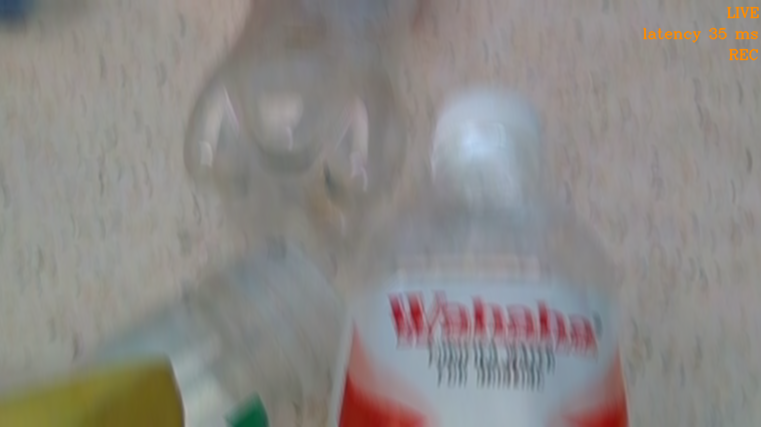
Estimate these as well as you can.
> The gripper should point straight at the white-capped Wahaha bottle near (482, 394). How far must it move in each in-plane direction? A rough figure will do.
0 mm left / 12 mm down
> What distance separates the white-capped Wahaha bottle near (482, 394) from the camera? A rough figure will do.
~108 mm
